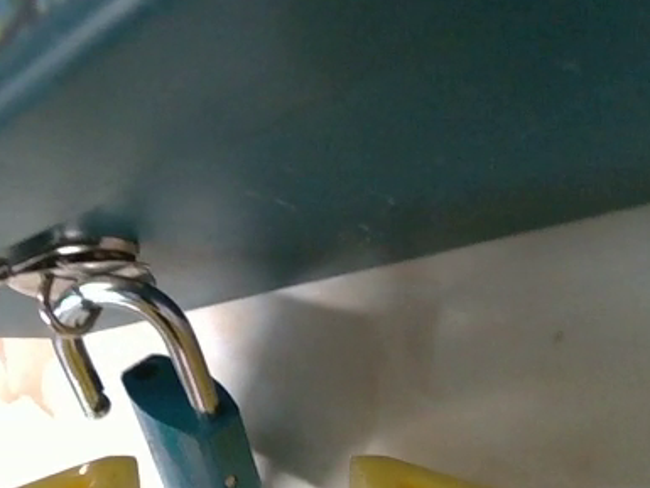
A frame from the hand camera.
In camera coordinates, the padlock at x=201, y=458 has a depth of 0.093 m.
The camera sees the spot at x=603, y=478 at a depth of 0.085 m.
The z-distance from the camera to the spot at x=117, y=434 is 0.145 m.
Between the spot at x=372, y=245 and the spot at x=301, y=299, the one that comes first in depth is the spot at x=372, y=245.
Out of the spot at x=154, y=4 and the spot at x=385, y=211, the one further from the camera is the spot at x=385, y=211.
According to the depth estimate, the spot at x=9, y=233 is 0.065 m from the camera.
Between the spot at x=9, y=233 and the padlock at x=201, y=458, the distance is 0.045 m.
